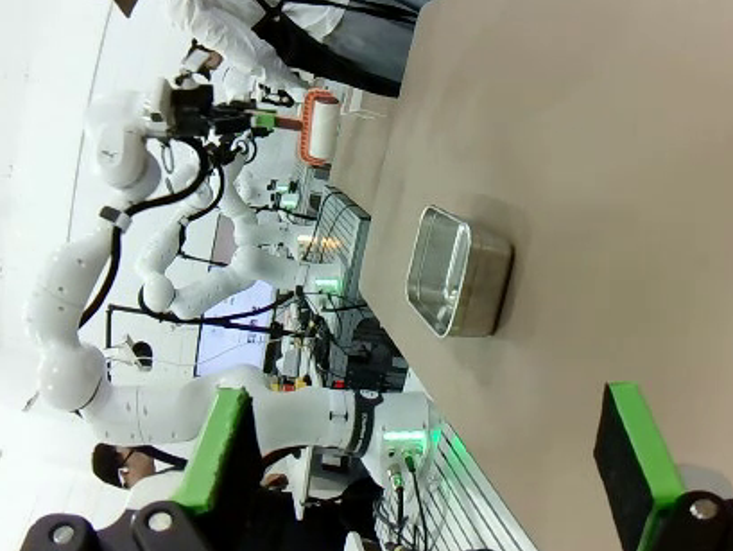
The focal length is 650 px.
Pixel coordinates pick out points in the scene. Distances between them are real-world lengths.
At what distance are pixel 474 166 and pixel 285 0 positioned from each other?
0.98 m

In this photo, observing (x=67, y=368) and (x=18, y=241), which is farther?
(x=18, y=241)

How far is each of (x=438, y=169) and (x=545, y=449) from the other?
52.4 centimetres

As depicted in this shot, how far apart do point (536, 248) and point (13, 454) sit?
3947 millimetres

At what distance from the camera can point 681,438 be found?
385 mm

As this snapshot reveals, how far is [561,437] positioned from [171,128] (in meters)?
0.83

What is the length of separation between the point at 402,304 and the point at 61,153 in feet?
13.49

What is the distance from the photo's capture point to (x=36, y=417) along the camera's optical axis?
13.415 feet

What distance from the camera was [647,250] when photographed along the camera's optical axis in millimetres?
454

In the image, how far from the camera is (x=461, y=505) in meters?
1.03

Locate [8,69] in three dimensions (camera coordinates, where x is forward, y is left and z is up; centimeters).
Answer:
(408.6, 266.1, 143.5)

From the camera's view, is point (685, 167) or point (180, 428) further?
point (180, 428)

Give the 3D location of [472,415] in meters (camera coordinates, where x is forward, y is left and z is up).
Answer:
(0.710, -0.116, -0.158)

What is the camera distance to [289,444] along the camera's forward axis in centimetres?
114.2

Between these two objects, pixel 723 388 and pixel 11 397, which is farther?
pixel 11 397

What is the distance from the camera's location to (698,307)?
0.39 m

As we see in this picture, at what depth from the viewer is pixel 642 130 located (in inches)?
18.76

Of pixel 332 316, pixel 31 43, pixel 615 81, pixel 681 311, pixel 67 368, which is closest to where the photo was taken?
pixel 681 311

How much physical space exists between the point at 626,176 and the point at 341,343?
1880mm

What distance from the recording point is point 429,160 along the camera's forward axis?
39.86 inches

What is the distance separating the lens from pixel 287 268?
2.22 m

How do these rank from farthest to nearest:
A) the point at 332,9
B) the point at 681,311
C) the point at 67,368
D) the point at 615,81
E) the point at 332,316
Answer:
the point at 332,316
the point at 332,9
the point at 67,368
the point at 615,81
the point at 681,311

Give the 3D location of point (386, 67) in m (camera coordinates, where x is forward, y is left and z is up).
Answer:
(1.613, -0.044, 0.534)
